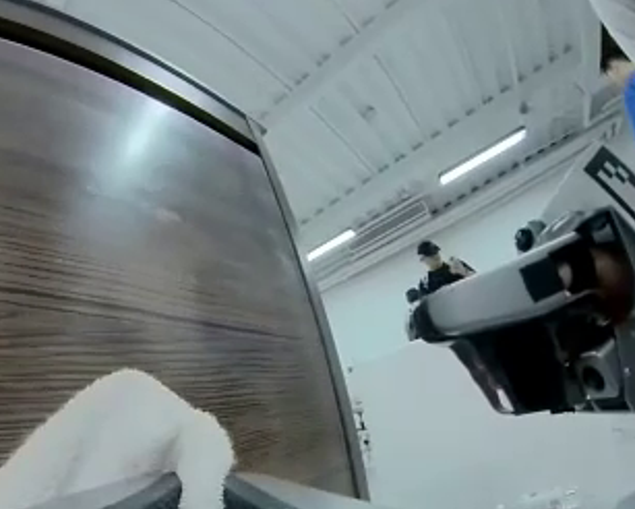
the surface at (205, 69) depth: 2.40 m
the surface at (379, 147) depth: 4.20 m
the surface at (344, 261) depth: 5.45 m
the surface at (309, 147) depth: 3.74 m
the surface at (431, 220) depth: 5.17 m
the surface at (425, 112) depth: 3.90 m
